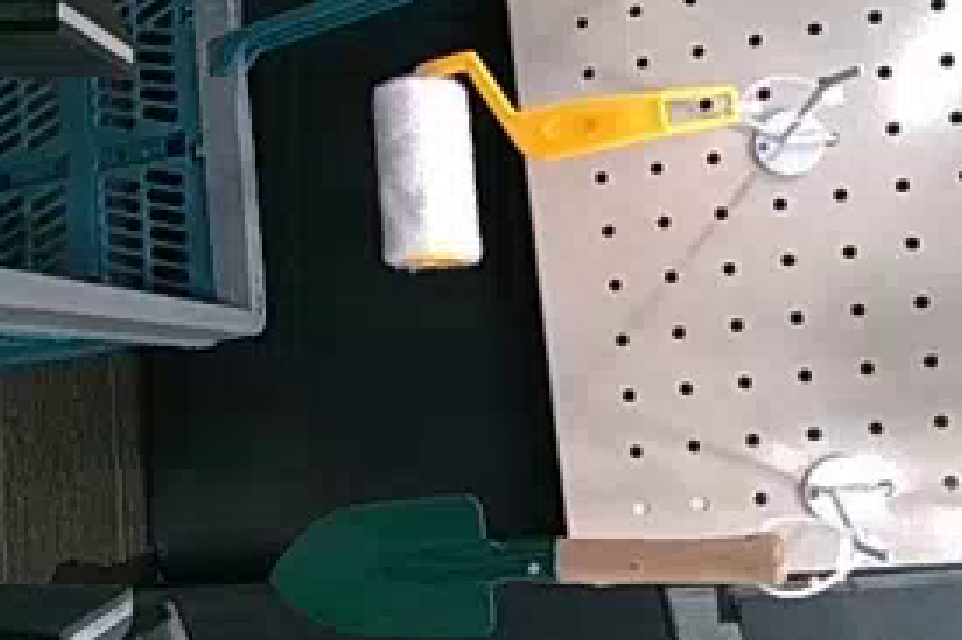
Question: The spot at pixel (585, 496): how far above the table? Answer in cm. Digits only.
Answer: 2.3

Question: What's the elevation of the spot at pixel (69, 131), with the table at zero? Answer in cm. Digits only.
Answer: 11.7

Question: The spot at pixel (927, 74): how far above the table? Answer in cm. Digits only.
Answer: 2.1

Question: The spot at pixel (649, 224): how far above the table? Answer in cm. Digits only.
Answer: 1.9

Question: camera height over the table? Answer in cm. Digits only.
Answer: 42.2

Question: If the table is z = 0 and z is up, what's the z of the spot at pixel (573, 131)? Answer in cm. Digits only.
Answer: 10.2

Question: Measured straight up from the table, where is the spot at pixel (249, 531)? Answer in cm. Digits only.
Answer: 0.0

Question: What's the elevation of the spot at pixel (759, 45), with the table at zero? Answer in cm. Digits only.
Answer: 1.8

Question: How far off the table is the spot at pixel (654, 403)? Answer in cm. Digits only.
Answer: 2.2

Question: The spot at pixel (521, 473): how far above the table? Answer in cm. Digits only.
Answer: 0.0

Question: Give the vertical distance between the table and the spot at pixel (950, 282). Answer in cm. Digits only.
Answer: 2.4

